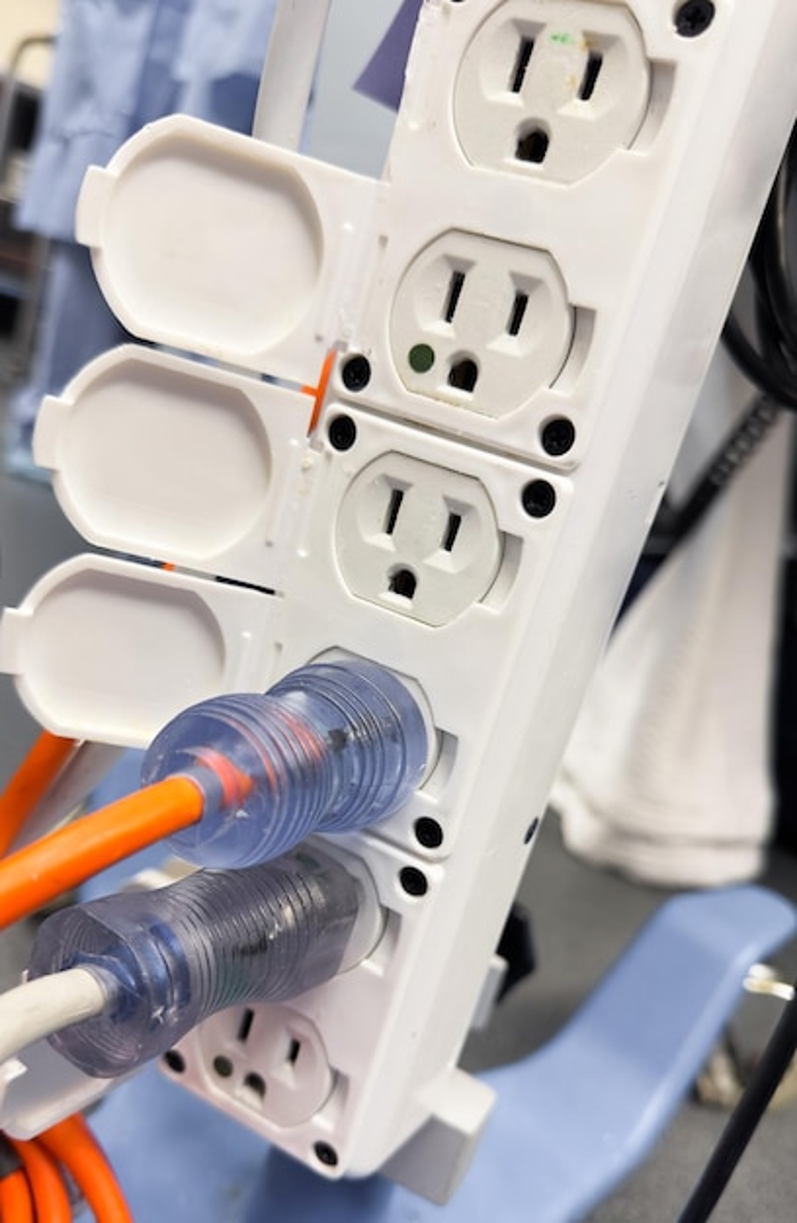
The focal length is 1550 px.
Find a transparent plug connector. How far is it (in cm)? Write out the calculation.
Location: (293, 760)
Opposite edges: (145, 782), (422, 717)
Size in pixels = sqrt((422 - 145)^2 + (782 - 717)^2) = 285 px
Actual size ≈ 4.4 cm
Distance from the camera = focal length * actual size / size in pixels = 1550 * 4.4 / 285 = 23.9 cm
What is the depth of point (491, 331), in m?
0.258
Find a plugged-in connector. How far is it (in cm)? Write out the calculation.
Location: (198, 952)
Opposite edges: (53, 1034), (362, 889)
Size in pixels = sqrt((362 - 53)^2 + (1034 - 889)^2) = 341 px
Actual size ≈ 5.4 cm
Distance from the camera = focal length * actual size / size in pixels = 1550 * 5.4 / 341 = 24.5 cm
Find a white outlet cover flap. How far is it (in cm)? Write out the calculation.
Location: (225, 245)
Opposite edges: (84, 190), (346, 292)
Size in pixels = sqrt((346 - 84)^2 + (292 - 190)^2) = 281 px
Actual size ≈ 4.6 cm
Distance from the camera = focal length * actual size / size in pixels = 1550 * 4.6 / 281 = 25.4 cm
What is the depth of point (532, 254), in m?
0.252
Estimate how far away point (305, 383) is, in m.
0.266
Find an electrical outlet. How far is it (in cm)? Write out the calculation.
Location: (481, 323)
Opposite edges: (391, 327), (573, 319)
Size in pixels = sqrt((573 - 391)^2 + (327 - 319)^2) = 182 px
Actual size ≈ 3.0 cm
Distance from the camera = focal length * actual size / size in pixels = 1550 * 3.0 / 182 = 25.5 cm
